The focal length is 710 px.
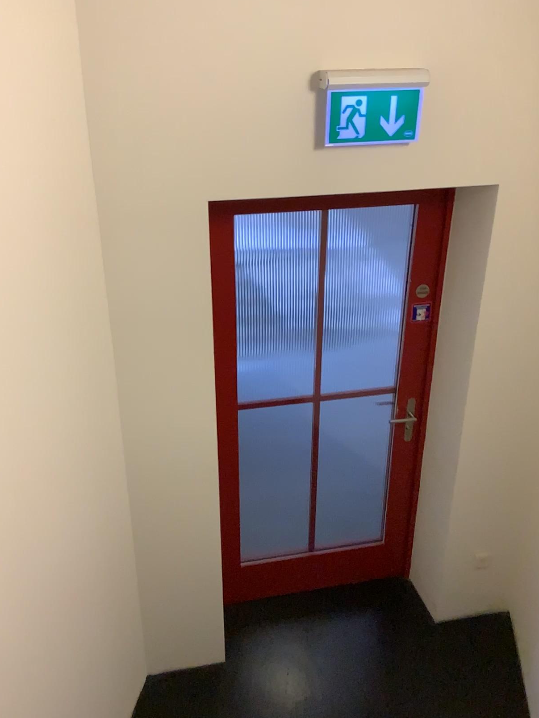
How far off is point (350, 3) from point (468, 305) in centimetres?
123

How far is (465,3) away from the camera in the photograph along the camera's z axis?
2.22m

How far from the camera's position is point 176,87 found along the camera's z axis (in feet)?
7.03

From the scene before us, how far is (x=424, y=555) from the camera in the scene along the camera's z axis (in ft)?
11.1

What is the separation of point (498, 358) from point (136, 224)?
152cm

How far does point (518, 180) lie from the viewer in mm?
2528

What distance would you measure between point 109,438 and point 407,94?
1.52 m

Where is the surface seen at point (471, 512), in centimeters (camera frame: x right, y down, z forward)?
(91, 69, 319)

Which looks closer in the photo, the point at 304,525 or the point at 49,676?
the point at 49,676

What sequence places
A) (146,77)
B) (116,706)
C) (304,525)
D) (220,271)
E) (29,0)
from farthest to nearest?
(304,525)
(116,706)
(220,271)
(146,77)
(29,0)

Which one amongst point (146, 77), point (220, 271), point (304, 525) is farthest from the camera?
point (304, 525)

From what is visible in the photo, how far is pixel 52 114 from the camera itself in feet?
6.26

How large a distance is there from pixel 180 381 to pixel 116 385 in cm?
23

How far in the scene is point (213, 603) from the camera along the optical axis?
3090 mm

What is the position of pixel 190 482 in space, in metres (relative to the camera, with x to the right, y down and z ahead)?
(-0.31, 0.48, 2.79)

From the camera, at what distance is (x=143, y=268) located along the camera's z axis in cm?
236

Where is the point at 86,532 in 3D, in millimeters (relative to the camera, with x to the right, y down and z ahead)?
(-600, 570, 2338)

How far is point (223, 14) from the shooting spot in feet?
6.85

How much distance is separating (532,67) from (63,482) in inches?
79.0

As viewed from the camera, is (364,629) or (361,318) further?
(361,318)

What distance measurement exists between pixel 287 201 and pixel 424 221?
0.74 metres

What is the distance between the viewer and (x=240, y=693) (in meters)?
3.08
